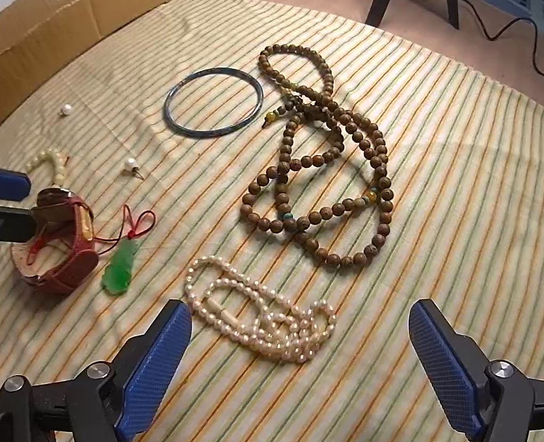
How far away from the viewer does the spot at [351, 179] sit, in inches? 6.9 in
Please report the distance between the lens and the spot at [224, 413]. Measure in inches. 5.0 in
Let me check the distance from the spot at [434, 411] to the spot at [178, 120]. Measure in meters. 0.225 m
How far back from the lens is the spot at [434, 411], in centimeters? 11.9 cm
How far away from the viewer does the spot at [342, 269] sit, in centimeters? 15.5 cm
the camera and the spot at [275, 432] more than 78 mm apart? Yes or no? yes
